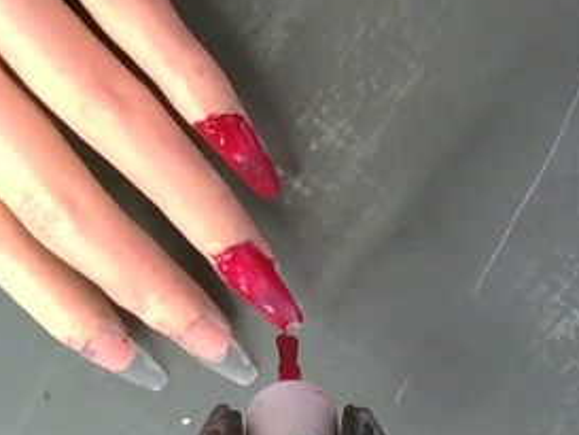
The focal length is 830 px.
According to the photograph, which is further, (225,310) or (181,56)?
(225,310)

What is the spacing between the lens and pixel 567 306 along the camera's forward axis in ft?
0.580

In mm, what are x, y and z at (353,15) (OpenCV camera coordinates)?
(13, -40, 174)

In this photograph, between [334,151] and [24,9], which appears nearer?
[24,9]

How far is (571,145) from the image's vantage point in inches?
6.69

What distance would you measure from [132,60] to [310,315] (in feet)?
0.222

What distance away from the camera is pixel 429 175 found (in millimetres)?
177

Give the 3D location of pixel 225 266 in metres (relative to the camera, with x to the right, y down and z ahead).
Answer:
(-0.013, 0.010, 0.172)

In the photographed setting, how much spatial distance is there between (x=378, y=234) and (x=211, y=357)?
47mm

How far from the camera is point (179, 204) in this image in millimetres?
168

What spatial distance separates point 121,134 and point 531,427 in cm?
11.0

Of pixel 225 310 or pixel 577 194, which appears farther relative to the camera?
pixel 225 310

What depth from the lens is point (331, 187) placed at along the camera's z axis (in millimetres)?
182

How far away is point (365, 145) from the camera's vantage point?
17.9cm

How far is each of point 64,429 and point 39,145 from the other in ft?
0.273

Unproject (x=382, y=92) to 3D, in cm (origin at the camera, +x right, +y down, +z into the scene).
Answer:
(1.9, -2.6, 17.6)

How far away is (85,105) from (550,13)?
0.299 ft

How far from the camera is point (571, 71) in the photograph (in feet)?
0.548

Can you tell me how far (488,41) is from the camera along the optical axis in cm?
16.9

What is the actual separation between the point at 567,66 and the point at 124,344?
11.3 cm

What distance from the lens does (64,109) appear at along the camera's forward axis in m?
0.161
